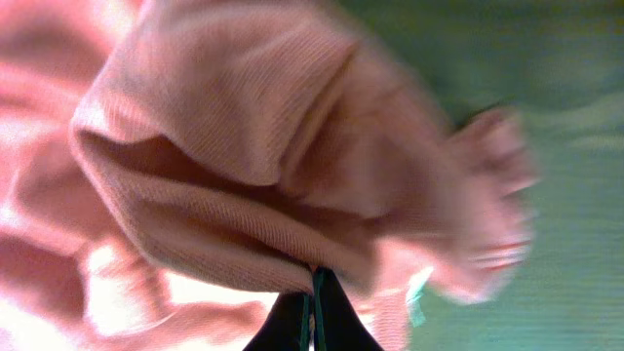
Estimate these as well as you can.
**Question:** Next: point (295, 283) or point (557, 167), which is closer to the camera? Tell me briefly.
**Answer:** The nearer one is point (295, 283).

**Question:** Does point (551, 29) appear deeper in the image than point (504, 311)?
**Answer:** No

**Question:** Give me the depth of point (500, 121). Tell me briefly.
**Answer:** It's 13.9 cm away.

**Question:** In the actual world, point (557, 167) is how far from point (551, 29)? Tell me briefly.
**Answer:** Straight line: 6.2 cm.

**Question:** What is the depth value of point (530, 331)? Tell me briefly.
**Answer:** Estimated at 18.5 cm.

